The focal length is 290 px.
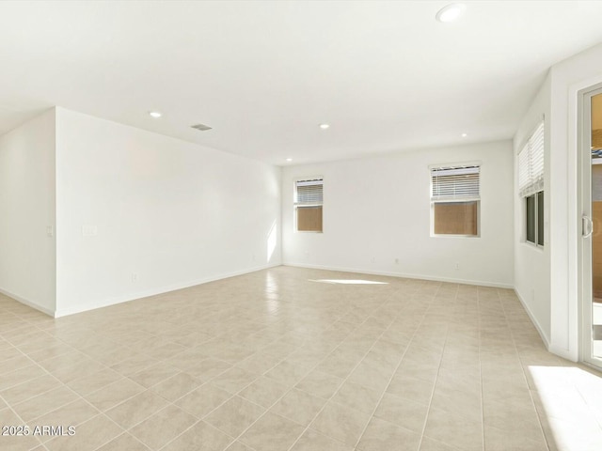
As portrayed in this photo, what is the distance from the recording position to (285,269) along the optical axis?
7.21 meters

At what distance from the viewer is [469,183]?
5559 millimetres

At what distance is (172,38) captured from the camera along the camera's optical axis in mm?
2260

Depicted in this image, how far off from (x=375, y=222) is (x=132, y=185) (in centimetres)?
470

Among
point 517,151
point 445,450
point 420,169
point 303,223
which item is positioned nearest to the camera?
point 445,450

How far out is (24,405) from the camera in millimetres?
1928

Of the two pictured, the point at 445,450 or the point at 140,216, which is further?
the point at 140,216

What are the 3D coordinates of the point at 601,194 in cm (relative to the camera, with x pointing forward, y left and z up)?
(240, -247, 26)

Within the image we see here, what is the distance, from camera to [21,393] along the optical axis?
6.76 ft

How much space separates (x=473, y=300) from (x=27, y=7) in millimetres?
5665

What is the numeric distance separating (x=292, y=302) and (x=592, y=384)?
10.4ft

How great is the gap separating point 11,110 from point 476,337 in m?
6.13

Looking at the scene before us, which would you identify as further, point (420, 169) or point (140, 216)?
point (420, 169)

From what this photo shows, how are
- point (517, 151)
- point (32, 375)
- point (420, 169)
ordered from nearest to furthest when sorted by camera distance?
1. point (32, 375)
2. point (517, 151)
3. point (420, 169)

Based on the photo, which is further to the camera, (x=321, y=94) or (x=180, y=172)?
(x=180, y=172)

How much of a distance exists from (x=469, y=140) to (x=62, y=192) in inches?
249

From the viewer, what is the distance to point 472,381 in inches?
86.7

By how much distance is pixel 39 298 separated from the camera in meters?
3.96

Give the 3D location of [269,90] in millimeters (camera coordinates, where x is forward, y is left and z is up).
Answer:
(3193, 344, 1473)

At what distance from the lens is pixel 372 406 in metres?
1.90

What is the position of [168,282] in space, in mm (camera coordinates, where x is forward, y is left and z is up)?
(5043, 2277, -981)

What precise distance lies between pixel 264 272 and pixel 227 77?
15.1 feet

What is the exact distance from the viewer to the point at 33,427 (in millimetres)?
1719
